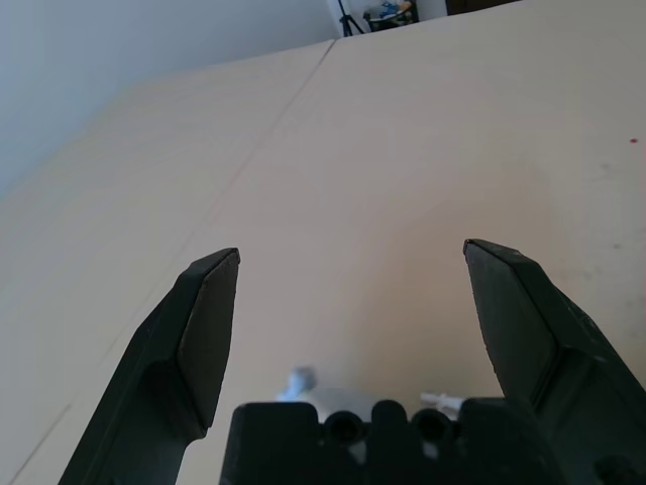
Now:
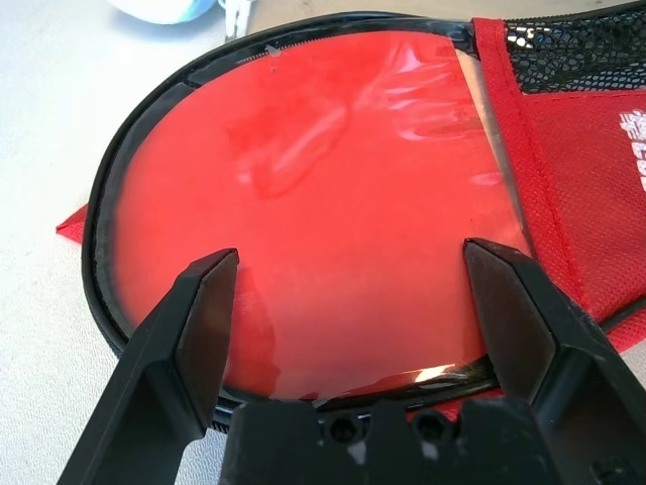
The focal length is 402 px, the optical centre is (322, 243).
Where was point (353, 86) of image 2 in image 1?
out of view
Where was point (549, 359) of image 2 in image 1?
on the gripper
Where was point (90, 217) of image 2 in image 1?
out of view
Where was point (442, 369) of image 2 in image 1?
out of view
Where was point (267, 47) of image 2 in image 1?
out of view
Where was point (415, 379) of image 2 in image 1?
out of view
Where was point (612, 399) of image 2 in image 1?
on the gripper
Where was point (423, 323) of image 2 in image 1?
out of view
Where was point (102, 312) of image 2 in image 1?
out of view
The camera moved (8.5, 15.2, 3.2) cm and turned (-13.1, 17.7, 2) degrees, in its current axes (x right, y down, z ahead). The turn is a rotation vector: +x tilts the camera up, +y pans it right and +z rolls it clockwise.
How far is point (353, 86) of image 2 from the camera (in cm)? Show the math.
Match in image 1: out of view, so can't triangulate
Depth by eye ≈ 17.4 cm
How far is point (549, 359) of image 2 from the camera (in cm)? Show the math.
Match in image 1: it moves with the camera, so can't triangulate
Depth by eye ≈ 7.9 cm
